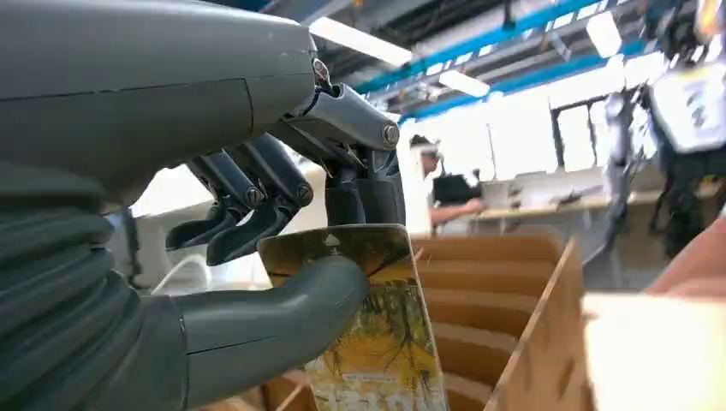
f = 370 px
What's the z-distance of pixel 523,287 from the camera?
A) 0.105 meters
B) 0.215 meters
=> B
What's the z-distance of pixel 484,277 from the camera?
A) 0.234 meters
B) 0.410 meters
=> A
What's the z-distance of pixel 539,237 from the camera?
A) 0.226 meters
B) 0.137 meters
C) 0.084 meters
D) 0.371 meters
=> A
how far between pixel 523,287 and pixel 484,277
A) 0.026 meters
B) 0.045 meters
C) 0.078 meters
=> A
